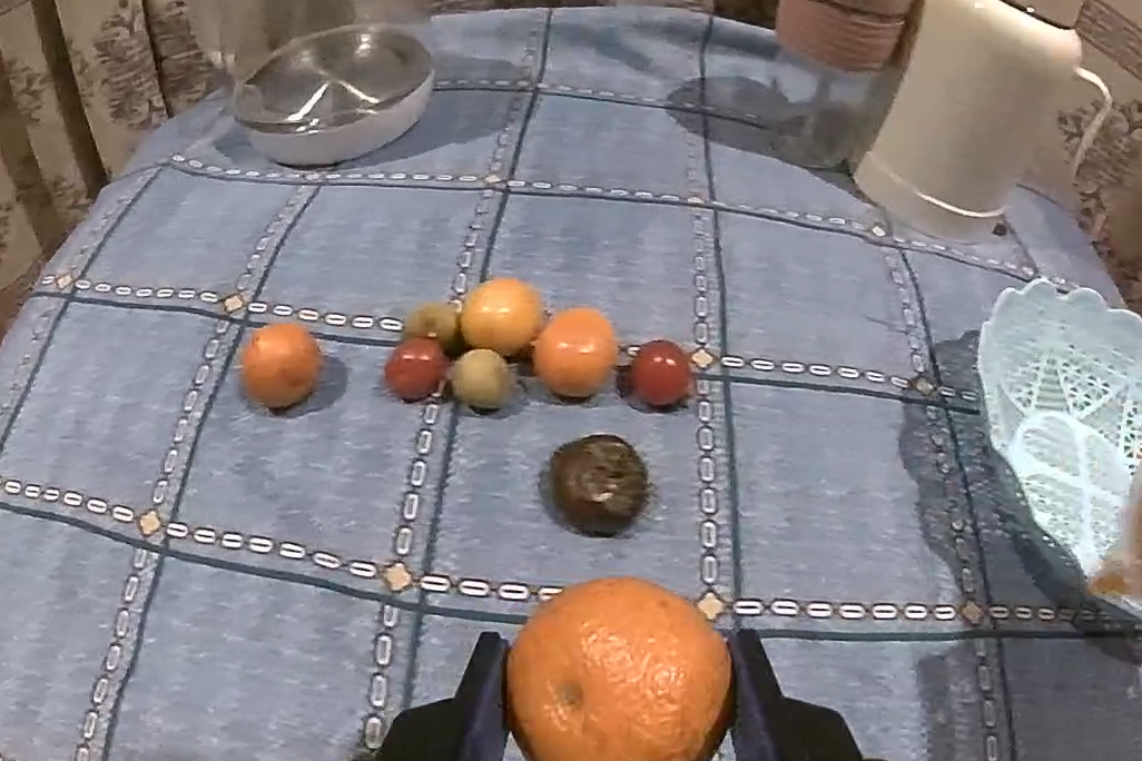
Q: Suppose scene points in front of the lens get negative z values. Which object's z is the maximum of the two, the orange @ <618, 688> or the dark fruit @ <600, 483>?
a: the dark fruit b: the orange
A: b
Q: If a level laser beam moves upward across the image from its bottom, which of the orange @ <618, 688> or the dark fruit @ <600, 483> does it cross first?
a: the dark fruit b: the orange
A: b
